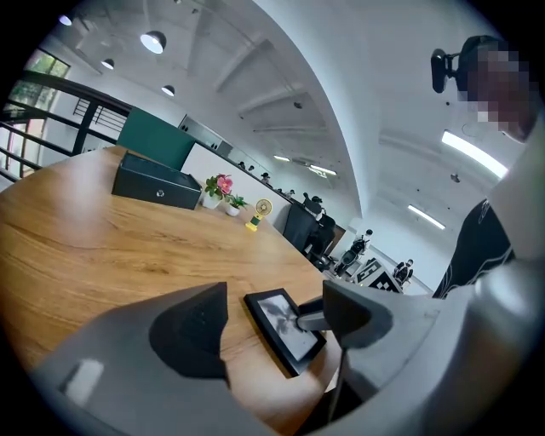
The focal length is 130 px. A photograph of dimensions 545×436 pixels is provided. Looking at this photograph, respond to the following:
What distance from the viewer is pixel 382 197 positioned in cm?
380.6

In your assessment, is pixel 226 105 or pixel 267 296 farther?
pixel 226 105

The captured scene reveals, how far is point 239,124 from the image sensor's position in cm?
474.3

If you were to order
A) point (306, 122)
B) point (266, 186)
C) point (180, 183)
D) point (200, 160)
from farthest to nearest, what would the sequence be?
1. point (306, 122)
2. point (266, 186)
3. point (200, 160)
4. point (180, 183)

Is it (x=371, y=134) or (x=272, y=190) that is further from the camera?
(x=371, y=134)

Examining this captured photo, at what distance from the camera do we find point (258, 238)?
1.702 feet

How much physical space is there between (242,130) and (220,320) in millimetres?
6494

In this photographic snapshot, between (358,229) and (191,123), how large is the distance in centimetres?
802.7

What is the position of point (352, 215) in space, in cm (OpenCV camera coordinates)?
(290.5, -17.2, 433.8)

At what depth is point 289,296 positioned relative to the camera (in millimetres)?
271

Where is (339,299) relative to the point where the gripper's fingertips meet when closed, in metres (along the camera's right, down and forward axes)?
(0.029, -0.008, -0.049)

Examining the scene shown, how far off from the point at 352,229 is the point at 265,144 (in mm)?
5404

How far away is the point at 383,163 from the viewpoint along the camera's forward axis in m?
2.64

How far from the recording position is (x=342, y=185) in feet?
14.35

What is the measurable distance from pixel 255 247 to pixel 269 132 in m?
5.66

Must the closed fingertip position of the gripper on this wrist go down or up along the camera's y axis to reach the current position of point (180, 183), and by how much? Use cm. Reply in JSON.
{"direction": "up", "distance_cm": 15.8}

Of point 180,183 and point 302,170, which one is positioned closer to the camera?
point 180,183

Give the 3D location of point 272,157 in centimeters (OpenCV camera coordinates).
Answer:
(-8.2, -306.9, 592.2)

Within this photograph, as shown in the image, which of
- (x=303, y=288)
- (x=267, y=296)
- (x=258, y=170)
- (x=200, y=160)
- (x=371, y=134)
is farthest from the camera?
(x=258, y=170)

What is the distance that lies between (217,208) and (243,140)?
6028mm

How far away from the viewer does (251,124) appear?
477.0 cm

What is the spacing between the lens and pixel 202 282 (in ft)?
0.62

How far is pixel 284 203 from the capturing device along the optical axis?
1324 millimetres

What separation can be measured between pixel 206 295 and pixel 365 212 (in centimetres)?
512.4

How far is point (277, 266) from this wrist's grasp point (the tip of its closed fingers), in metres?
0.31

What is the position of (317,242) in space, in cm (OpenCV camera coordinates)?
(66.0, 34.5, 188.1)

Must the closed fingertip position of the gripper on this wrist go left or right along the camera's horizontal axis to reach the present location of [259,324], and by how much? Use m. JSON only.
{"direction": "left", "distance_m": 0.031}
